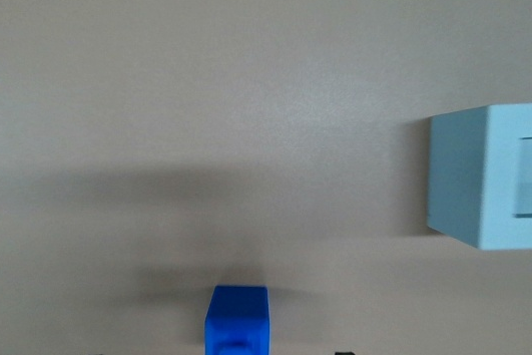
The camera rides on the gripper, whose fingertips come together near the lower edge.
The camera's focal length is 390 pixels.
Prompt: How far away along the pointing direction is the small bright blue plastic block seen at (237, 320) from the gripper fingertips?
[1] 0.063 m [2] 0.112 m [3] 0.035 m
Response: [2] 0.112 m

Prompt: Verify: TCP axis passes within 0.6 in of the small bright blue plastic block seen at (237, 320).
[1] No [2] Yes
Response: [1] No

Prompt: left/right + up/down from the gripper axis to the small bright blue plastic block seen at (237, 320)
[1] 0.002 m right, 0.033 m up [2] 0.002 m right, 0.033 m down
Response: [2] 0.002 m right, 0.033 m down

